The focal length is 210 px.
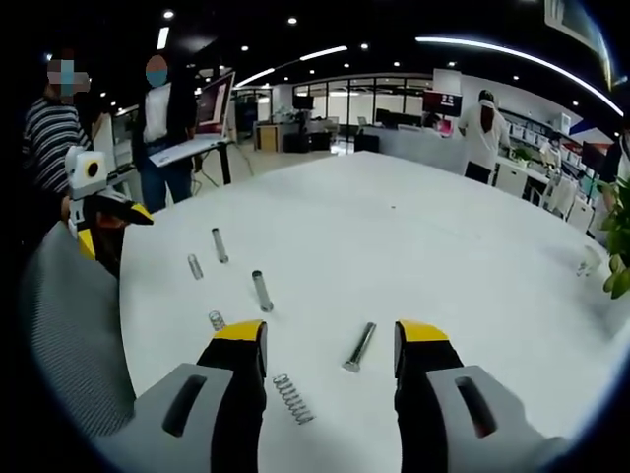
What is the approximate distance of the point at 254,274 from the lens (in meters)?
0.210

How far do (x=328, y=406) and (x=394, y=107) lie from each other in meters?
5.450

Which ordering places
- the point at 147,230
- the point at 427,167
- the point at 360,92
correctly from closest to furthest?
the point at 147,230 < the point at 427,167 < the point at 360,92

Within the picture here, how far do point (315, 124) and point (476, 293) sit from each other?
5256 millimetres

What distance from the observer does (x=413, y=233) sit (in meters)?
0.389

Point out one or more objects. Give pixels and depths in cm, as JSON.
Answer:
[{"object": "fallen pin", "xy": [359, 347], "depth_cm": 18.9}]

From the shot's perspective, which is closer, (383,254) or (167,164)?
(383,254)

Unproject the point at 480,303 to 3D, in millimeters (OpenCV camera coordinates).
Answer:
(228, 102, 224)

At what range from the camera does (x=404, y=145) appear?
111.9 centimetres

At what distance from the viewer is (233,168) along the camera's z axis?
12.152ft

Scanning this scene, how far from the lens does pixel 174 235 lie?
384 millimetres

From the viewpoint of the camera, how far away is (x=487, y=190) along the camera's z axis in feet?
2.241

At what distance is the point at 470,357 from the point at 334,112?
5.692m

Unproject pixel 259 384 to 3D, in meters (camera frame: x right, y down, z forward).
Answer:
(-0.027, 0.065, 0.069)

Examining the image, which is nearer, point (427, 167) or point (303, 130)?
point (427, 167)

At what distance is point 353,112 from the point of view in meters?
4.660

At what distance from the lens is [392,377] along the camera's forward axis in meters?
0.160

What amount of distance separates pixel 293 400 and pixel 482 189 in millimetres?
952
